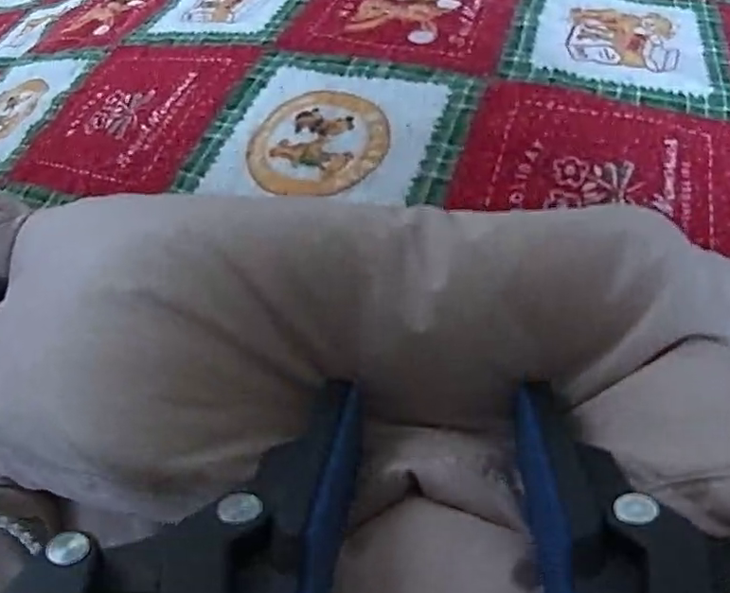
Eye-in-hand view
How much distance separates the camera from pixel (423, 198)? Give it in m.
0.178 metres

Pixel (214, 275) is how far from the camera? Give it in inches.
4.4 inches

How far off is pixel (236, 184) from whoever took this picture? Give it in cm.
19.3 centimetres

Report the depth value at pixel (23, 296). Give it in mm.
129 millimetres

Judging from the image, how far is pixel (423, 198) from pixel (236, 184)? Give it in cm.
6.5 centimetres

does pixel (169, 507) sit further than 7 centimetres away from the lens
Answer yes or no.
Yes

